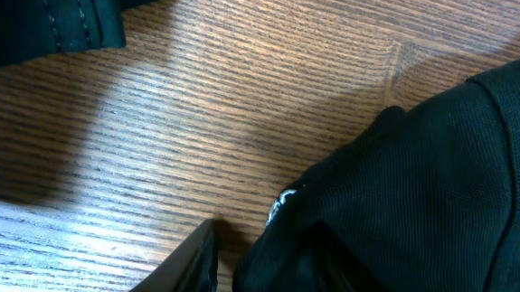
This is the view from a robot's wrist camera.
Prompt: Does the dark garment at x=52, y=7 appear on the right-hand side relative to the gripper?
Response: no

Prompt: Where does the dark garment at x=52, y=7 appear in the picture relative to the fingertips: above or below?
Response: above

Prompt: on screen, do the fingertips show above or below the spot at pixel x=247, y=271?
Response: above

